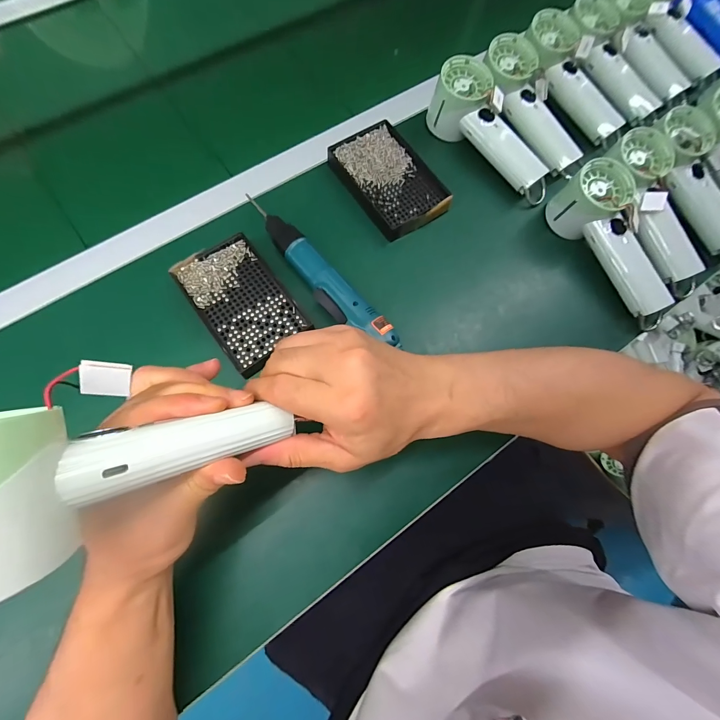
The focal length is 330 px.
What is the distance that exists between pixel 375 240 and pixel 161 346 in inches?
11.08

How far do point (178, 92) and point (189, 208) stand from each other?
7.81 inches

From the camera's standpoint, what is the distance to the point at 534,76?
41.5 cm

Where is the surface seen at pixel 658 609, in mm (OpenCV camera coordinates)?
(201, 168, 225)

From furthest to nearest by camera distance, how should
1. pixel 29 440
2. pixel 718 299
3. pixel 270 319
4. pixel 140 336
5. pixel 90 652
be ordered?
pixel 718 299, pixel 140 336, pixel 270 319, pixel 90 652, pixel 29 440

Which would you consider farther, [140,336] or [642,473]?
[140,336]

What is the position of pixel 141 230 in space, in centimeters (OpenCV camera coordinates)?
(-25.3, -14.9, 38.5)

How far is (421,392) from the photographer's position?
0.223 metres

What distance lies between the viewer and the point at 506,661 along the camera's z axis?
0.272m

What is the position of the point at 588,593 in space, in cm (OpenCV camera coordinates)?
(20.0, 20.4, 29.2)

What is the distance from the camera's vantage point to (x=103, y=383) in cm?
16.4

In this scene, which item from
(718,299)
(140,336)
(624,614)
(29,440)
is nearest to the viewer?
(29,440)

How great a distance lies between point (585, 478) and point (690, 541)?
0.304m

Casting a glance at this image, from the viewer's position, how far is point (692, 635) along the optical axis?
0.631 feet

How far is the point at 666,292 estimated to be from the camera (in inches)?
14.18

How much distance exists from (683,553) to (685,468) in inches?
2.12

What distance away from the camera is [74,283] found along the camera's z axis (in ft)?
1.226

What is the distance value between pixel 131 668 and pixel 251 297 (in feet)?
0.987

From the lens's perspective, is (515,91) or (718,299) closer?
(515,91)

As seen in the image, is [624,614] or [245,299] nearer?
[624,614]

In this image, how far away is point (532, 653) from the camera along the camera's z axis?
25.9 cm

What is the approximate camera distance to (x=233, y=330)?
1.125 ft

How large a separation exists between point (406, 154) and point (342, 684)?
68.5cm
